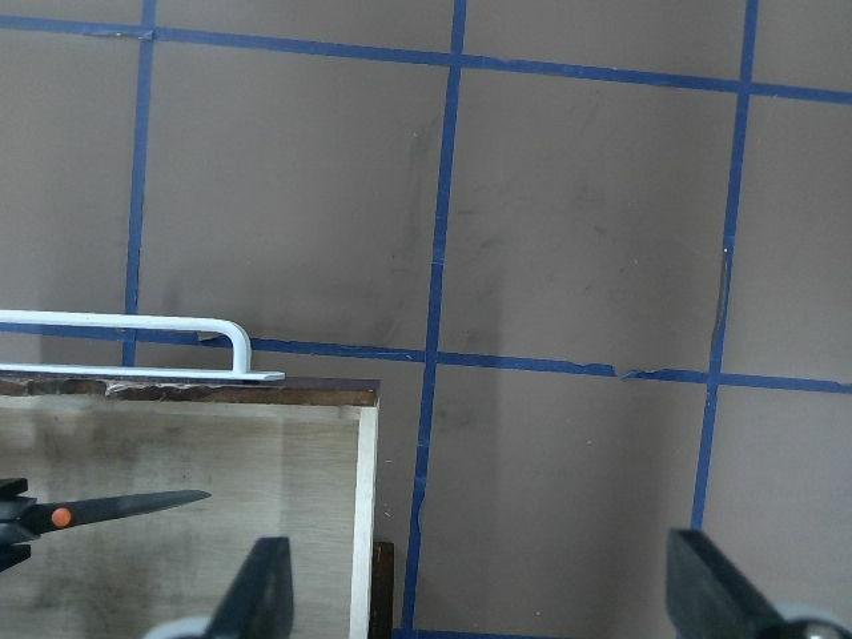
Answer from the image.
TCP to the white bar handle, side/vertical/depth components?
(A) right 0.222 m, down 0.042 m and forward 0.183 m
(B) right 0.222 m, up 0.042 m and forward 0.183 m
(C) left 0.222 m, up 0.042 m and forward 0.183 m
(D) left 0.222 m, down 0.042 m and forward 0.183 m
(C) left 0.222 m, up 0.042 m and forward 0.183 m
